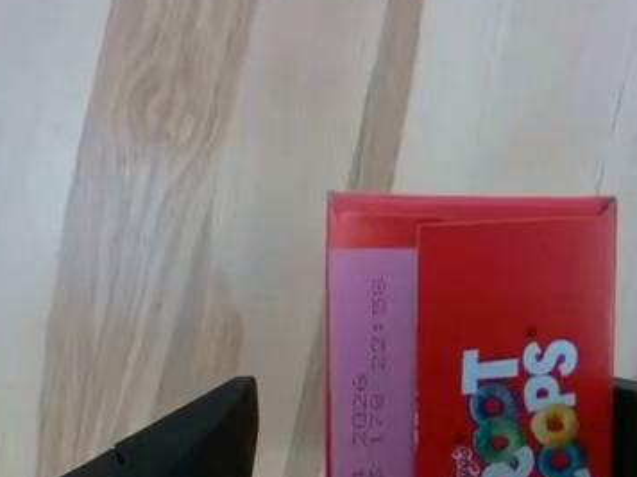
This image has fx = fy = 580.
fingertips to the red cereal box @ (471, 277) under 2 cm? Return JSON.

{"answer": false}

